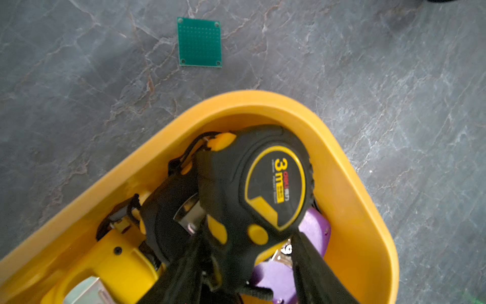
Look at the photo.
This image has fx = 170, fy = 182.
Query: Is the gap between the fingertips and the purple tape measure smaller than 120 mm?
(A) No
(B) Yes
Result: B
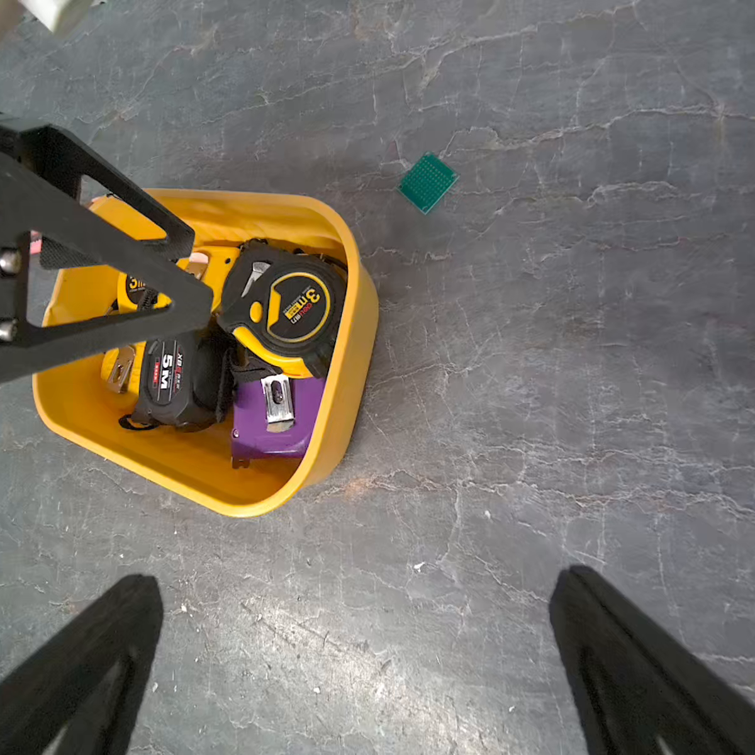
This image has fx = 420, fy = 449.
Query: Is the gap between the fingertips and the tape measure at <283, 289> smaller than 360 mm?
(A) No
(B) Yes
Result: B
